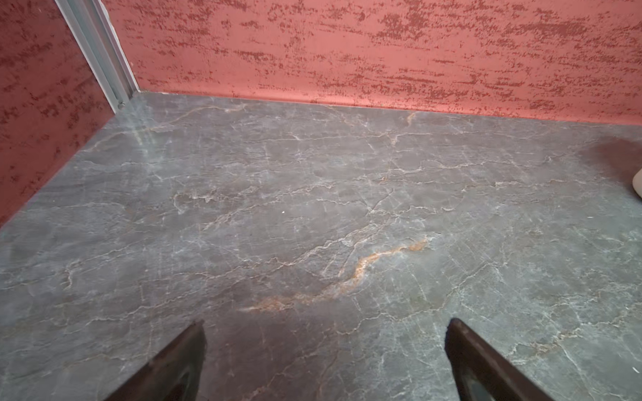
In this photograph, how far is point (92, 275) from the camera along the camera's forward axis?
0.633 ft

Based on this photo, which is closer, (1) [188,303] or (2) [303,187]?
(1) [188,303]

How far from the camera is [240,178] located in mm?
273

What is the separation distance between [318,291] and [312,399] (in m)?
0.064

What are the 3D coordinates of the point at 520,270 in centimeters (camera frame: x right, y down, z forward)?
(18.5, 6.0, 22.4)

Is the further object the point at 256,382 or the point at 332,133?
the point at 332,133

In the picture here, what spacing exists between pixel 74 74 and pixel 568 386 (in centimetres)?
58.7

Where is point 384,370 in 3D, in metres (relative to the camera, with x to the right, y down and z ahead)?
(0.043, 0.107, 0.166)

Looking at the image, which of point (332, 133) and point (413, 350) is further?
point (332, 133)

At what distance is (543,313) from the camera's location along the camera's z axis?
0.199 m

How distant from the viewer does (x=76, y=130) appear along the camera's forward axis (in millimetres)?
333

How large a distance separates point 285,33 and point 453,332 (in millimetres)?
398

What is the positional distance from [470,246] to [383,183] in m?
0.107

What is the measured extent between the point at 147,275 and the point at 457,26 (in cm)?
47.5

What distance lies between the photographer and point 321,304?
191 millimetres

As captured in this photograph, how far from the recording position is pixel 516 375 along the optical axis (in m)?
0.066

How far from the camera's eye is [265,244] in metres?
0.222

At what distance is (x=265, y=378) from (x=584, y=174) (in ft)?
1.491

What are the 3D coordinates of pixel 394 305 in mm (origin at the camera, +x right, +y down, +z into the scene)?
(58, 78, 195)

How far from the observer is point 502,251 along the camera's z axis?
9.27 inches

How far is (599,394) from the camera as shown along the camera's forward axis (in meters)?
0.165

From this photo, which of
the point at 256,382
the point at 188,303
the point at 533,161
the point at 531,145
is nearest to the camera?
the point at 256,382

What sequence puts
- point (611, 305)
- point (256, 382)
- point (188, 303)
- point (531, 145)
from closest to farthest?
point (256, 382), point (188, 303), point (611, 305), point (531, 145)
